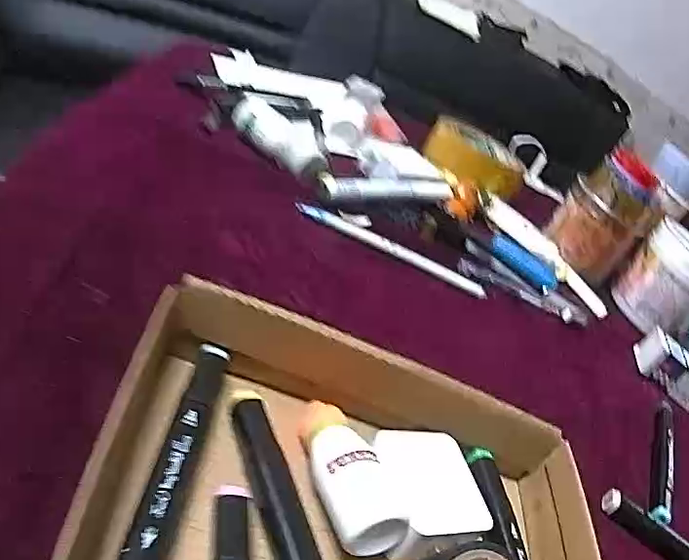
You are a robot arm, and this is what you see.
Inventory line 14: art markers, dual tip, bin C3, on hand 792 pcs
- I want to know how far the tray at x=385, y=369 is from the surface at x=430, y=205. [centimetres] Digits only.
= 27.0
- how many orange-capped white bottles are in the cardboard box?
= There is one orange-capped white bottle in the box.
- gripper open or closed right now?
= Can't tell, gripper not in view
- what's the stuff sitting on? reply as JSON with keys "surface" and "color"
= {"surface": "cloth", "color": "maroon"}
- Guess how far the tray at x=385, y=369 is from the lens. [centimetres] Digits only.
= 26.1
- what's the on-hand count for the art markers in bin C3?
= 792 pcs
